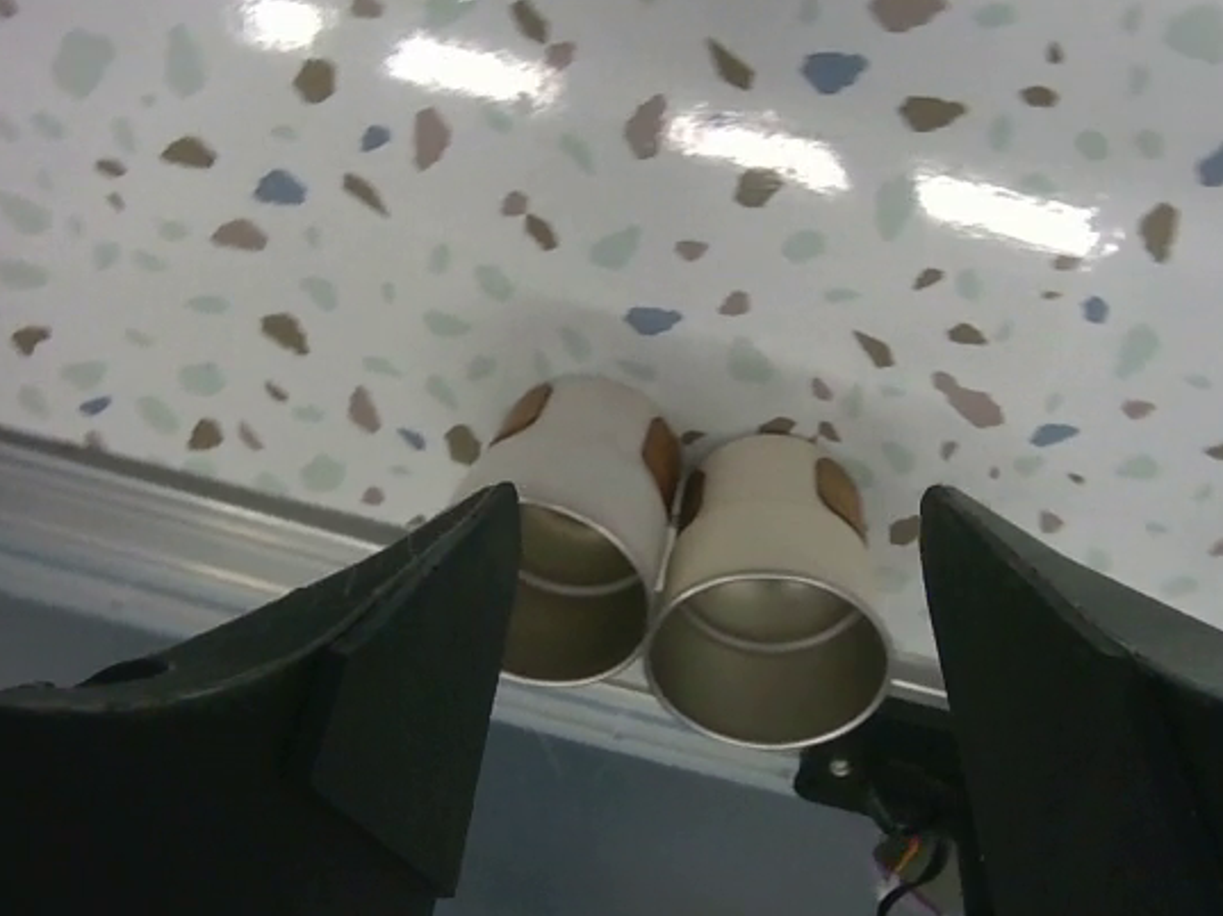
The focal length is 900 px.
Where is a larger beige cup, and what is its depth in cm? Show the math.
Position in the image: (766, 655)
Edges: (748, 743), (818, 450)
Size in the image = sqrt((818 - 748)^2 + (743 - 450)^2) = 301 px
Real size: about 10.2 cm
Distance = focal length * real size / size in the image = 900 * 10.2 / 301 = 30.5 cm
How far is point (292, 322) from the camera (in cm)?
33.2
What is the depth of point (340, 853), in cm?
8.2
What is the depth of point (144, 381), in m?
0.35
